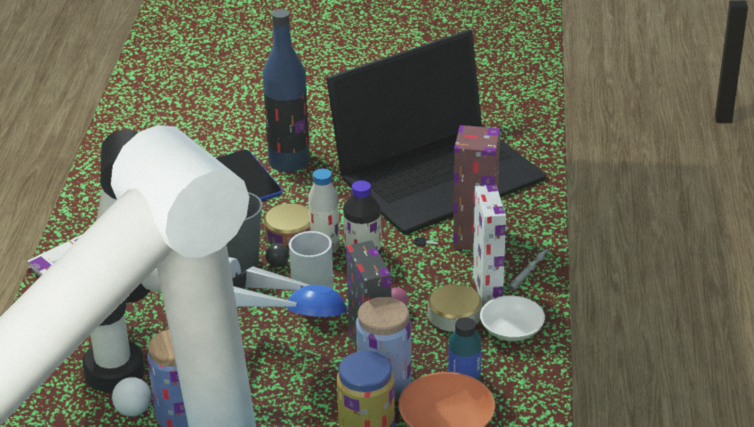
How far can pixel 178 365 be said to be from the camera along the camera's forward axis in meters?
1.892

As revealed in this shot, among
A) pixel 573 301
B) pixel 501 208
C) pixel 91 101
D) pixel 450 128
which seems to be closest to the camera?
pixel 501 208

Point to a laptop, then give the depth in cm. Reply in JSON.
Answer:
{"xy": [414, 130], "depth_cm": 283.4}

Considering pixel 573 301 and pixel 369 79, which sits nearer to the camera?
pixel 369 79

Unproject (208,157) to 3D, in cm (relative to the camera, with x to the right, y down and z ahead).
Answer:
(-18.6, -6.1, 172.5)

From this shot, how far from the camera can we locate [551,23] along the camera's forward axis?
127.72 inches

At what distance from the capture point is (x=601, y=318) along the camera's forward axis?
3.463 meters

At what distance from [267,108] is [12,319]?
1136 millimetres

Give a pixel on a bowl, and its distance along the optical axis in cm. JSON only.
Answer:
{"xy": [317, 302], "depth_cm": 229.9}

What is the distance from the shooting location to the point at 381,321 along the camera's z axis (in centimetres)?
223.8

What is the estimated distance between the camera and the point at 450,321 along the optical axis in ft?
7.961

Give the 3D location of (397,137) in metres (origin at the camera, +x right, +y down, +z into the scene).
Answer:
(0.036, -0.137, 2.818)

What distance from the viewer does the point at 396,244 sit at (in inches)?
103.65

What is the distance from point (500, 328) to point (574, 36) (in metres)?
2.191

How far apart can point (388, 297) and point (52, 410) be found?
20.66 inches

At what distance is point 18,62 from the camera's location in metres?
4.421

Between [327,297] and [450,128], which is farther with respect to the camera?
[450,128]

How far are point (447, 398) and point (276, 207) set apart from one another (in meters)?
0.530

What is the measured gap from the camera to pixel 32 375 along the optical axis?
1.676m
